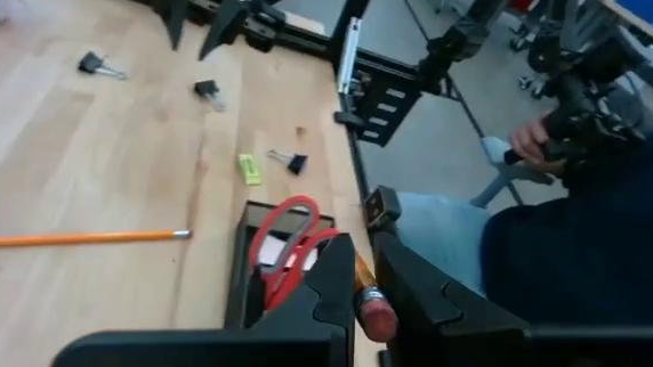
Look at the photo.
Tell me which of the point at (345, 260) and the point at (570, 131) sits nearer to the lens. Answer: the point at (345, 260)
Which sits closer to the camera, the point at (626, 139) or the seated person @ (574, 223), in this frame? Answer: the point at (626, 139)
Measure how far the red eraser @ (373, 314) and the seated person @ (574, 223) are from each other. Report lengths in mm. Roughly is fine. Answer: 712mm
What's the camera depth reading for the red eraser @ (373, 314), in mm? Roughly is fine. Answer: 78mm
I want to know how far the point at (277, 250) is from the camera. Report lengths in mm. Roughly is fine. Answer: 415mm
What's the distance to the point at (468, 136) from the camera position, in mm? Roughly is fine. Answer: 2718mm
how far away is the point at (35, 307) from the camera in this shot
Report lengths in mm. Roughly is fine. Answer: 303mm
